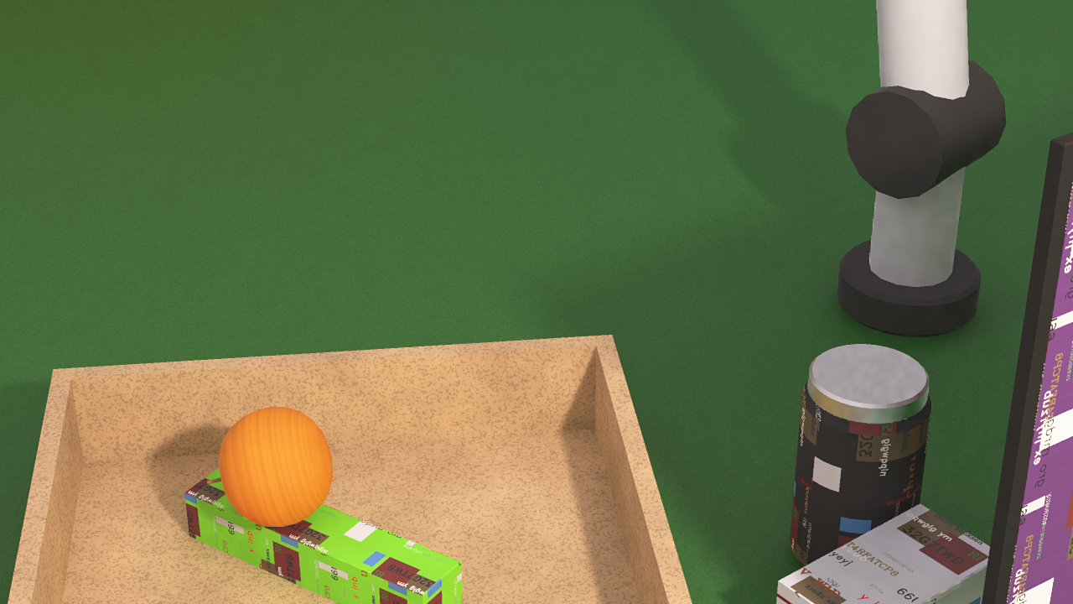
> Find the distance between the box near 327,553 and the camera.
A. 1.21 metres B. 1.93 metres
A. 1.21 metres
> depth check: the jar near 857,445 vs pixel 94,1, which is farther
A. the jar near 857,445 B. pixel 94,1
B. pixel 94,1
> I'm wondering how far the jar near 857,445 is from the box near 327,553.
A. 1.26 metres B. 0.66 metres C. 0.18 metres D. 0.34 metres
D. 0.34 metres
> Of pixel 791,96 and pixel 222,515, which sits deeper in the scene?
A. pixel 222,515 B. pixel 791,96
B. pixel 791,96
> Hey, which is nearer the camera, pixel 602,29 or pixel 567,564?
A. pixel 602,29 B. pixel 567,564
B. pixel 567,564
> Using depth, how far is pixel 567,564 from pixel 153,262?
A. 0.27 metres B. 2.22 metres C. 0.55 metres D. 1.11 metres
C. 0.55 metres
